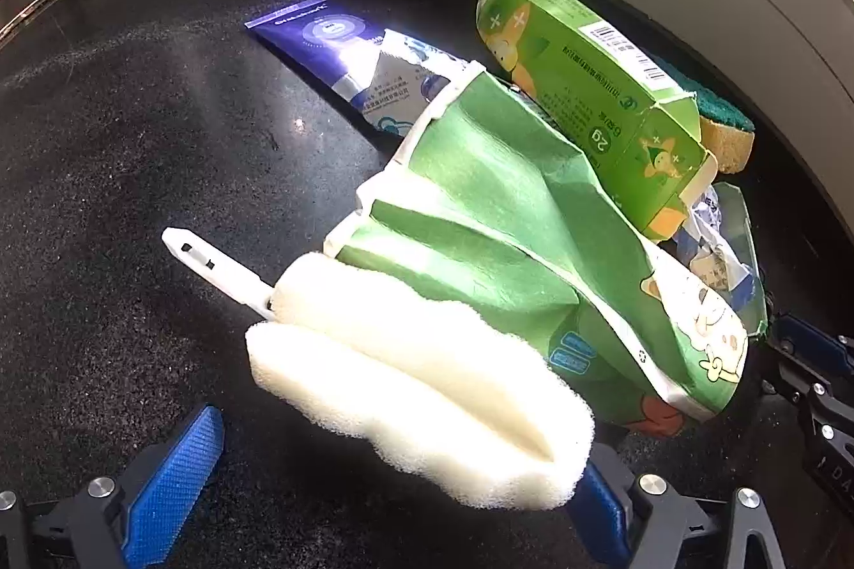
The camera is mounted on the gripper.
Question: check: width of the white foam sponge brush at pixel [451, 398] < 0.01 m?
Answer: No.

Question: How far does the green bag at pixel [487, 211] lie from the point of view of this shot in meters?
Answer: Roughly 0.098 m from the viewpoint.

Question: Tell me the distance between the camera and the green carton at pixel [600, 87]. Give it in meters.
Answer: The green carton at pixel [600, 87] sits about 0.103 m away.

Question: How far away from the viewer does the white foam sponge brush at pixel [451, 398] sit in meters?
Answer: Roughly 0.072 m.

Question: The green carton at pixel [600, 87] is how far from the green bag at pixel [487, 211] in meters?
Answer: Estimated: 0.068 m.

